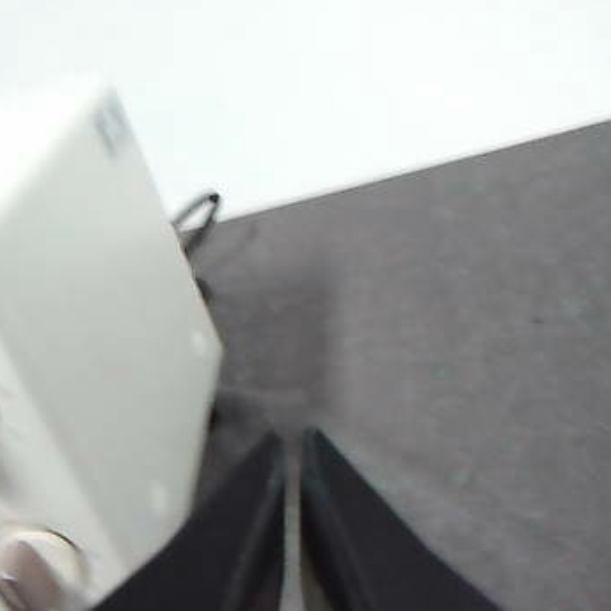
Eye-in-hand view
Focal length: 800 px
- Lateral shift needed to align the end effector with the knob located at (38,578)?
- The side-to-side move that centers the gripper on the knob located at (38,578) is 9.1 cm left.
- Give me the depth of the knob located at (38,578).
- The z-distance from the camera to the knob located at (38,578) is 29.0 cm.
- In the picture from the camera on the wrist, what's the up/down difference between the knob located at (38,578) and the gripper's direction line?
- Looking through the wrist camera, the vertical separation between the gripper's forward line and the knob located at (38,578) is 13.8 cm down.
